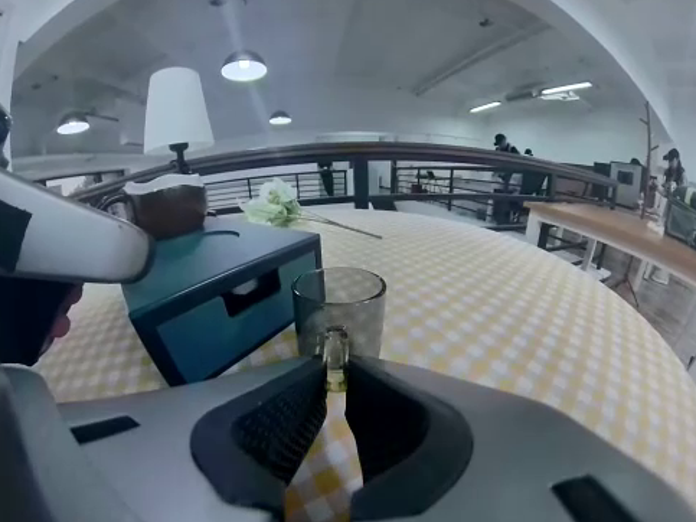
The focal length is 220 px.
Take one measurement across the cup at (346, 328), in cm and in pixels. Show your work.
True size: about 4.8 cm
Edges: (297, 328), (382, 328)
Size in the image = 382 - 297 = 85 px
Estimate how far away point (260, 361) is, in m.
0.137
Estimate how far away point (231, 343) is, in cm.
12.9
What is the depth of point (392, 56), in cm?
318.0
